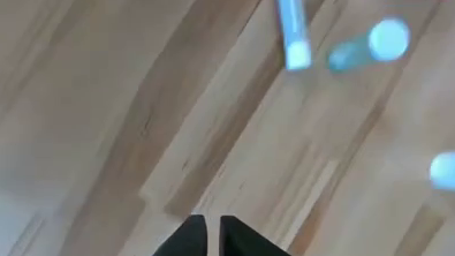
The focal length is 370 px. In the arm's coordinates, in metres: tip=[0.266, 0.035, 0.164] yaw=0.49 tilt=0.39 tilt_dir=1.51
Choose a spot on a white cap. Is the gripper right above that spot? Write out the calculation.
White cap: at (391, 31)
Going straight down, the gripper lands at: (148, 190)
Gap right in the image ≈ 0.159 m
Gap up in the image ≈ 0.110 m
Image right, in the arm's axes = (cos(yaw), sin(yaw)) = (cos(0.49), sin(0.49)) = (0.882, 0.471)
Image up, in the arm's axes = (-sin(yaw), cos(yaw)) = (-0.471, 0.882)
Move = gap right * image right + gap up * image up = 0.159 * (0.882, 0.471) + 0.110 * (-0.471, 0.882) = (0.088, 0.172) m
New position = tip + move = (0.266, 0.035) + (0.088, 0.172) = (0.354, 0.207) m
Length of the move = sqrt(0.088^2 + 0.172^2) = 0.193 m
Lined up (within 0.02 m)? 0.193 >= 0.02, so no
